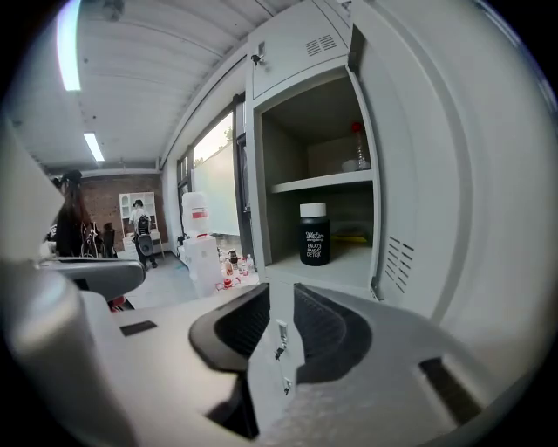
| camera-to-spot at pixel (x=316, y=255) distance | 0.311 m |
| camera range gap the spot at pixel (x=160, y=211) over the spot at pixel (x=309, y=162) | 2.444 m |
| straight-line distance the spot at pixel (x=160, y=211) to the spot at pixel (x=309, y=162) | 4.368 m |
